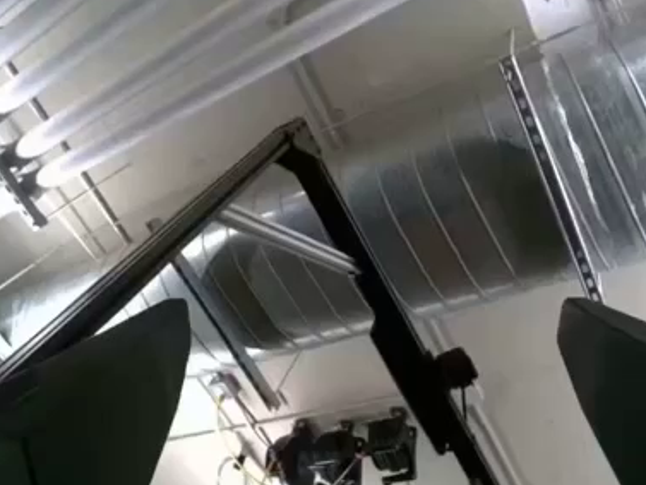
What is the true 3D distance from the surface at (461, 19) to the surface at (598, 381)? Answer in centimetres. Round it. 83 cm
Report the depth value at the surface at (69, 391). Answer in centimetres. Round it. 7 cm
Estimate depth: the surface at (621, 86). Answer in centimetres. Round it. 57 cm
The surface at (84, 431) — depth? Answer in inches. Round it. 3 in
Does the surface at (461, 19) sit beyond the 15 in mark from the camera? yes
